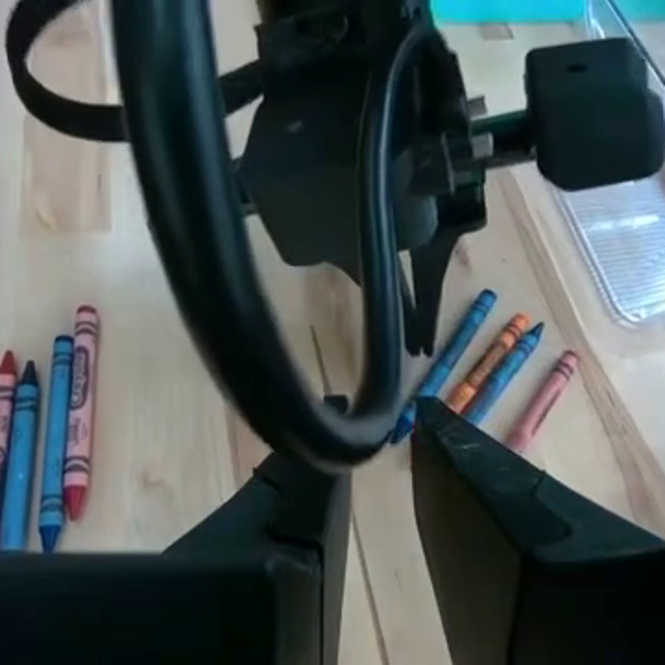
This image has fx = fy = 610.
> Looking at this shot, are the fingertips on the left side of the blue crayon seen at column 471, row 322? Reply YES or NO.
YES.
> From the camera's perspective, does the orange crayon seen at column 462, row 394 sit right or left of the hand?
Right.
